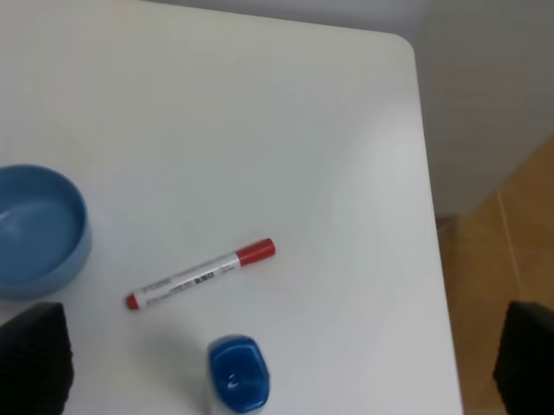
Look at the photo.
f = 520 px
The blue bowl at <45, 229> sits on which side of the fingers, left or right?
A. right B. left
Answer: B.
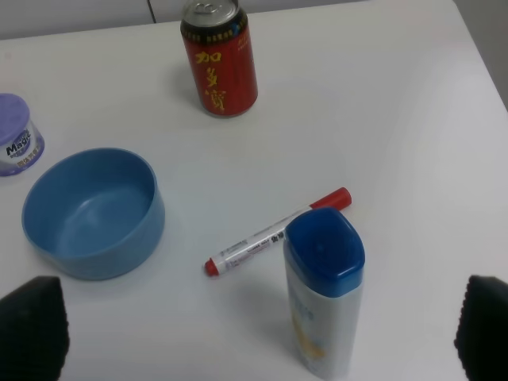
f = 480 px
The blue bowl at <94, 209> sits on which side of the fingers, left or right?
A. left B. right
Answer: A.
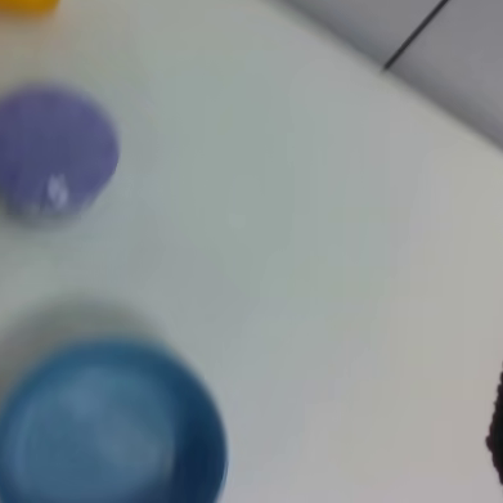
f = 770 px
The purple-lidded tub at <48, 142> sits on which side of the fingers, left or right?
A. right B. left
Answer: B.
